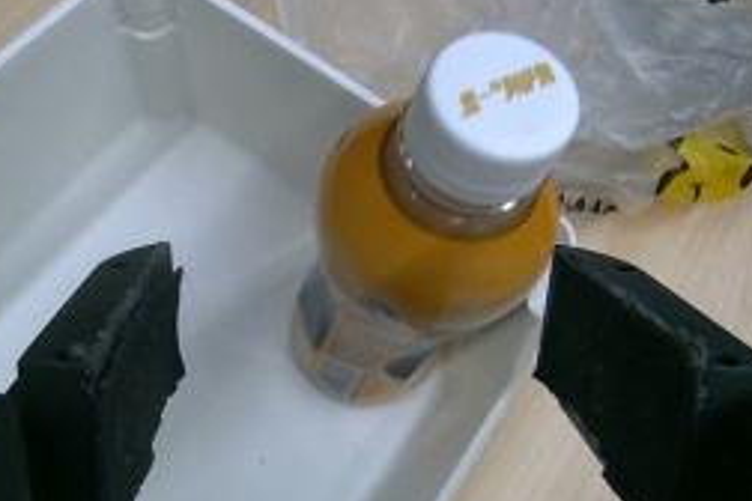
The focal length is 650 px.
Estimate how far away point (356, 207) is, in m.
0.146
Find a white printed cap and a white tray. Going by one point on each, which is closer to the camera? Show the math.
White printed cap: pixel (496, 105), depth ≈ 11.7 cm
White tray: pixel (144, 126), depth ≈ 29.9 cm
Compare the depths: 11.7 < 29.9
Answer: white printed cap
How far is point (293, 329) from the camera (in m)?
0.255
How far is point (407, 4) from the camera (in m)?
0.243
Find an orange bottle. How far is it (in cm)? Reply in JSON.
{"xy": [437, 201], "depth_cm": 13.1}
